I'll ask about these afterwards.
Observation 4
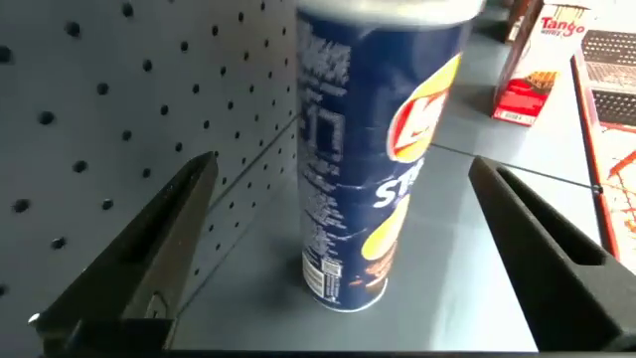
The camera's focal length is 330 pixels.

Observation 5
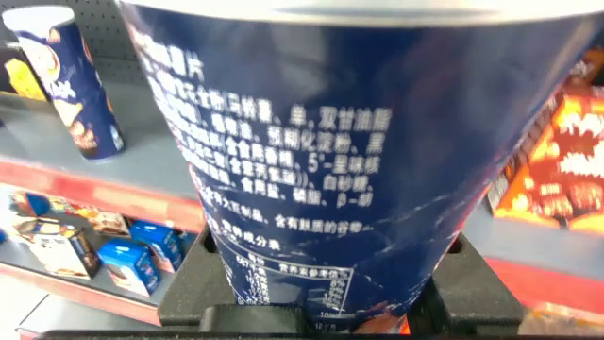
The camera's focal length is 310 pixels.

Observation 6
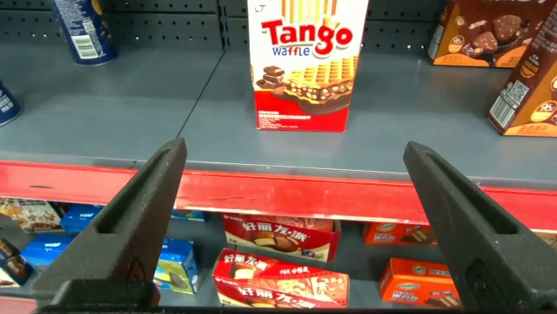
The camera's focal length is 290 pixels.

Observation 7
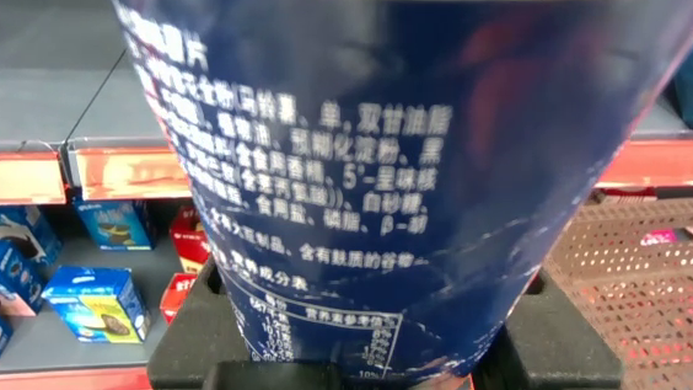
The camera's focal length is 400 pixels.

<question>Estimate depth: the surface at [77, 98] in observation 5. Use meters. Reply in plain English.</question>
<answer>About 0.395 m.</answer>
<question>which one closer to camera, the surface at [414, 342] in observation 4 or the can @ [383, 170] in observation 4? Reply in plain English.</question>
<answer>Going with the can @ [383, 170] in observation 4.</answer>
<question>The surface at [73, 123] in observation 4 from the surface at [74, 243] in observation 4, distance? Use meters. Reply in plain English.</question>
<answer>Roughly 0.051 m.</answer>
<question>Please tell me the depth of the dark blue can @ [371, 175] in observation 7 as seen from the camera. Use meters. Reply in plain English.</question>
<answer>Approximately 0.040 m.</answer>
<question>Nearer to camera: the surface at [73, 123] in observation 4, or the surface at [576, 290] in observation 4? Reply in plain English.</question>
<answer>It's the surface at [576, 290] in observation 4.</answer>
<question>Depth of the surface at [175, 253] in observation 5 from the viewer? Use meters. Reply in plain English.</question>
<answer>Depth: 0.720 m.</answer>
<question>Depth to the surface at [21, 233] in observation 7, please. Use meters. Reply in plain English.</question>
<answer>Maybe 0.579 m.</answer>
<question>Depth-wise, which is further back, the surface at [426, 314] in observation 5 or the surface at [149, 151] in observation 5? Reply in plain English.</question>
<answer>Probably the surface at [149, 151] in observation 5.</answer>
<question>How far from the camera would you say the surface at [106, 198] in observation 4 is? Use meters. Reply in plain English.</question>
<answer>0.142 m, roughly.</answer>
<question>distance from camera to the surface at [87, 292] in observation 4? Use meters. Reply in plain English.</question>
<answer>It's roughly 0.068 m from the lens.</answer>
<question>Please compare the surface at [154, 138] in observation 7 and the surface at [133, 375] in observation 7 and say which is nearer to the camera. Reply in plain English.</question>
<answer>The surface at [154, 138] in observation 7, it seems.</answer>
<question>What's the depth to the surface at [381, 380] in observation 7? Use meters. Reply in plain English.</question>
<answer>0.070 m, roughly.</answer>
